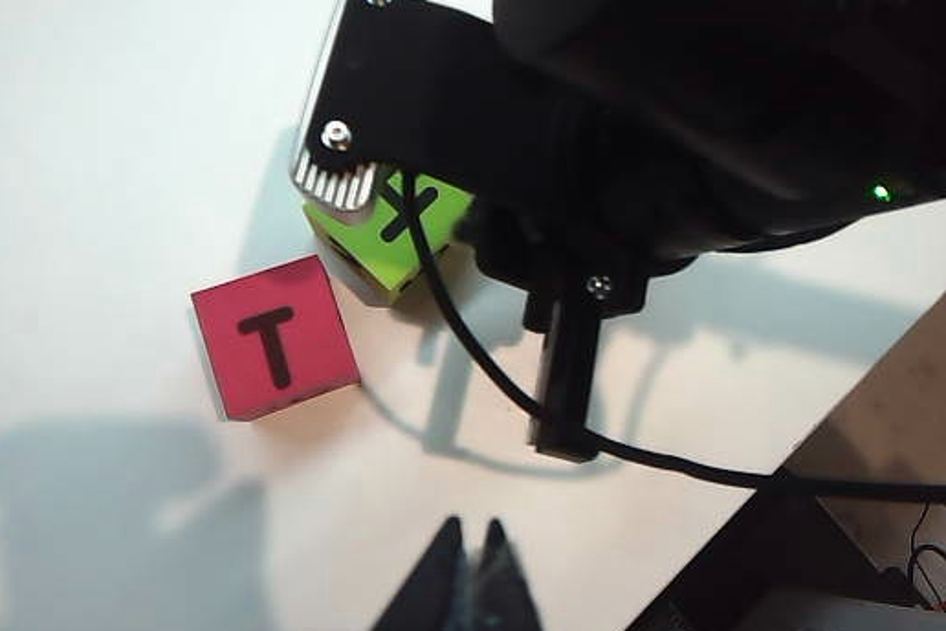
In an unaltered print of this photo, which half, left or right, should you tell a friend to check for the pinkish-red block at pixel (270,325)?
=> left
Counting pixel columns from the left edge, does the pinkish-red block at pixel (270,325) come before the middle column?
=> yes
